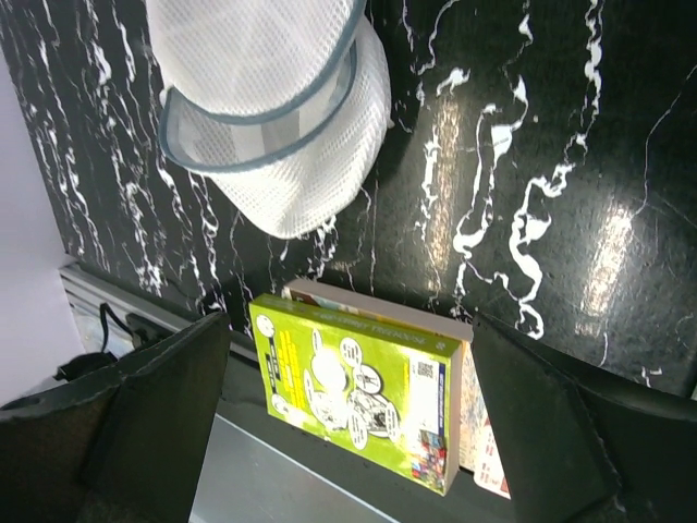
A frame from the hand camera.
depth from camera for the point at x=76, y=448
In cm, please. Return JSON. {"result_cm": 6.8}
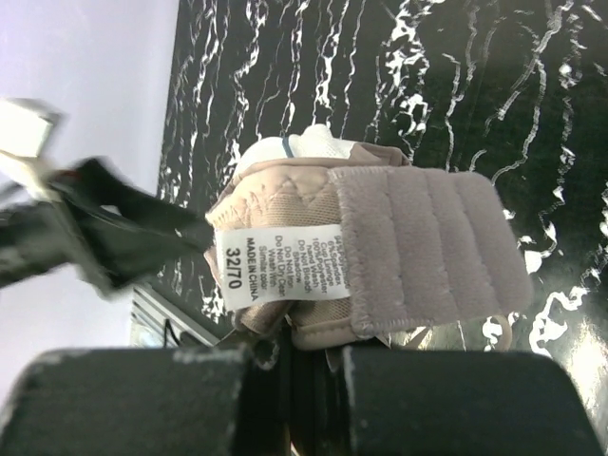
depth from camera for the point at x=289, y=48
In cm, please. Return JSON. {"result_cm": 51.7}
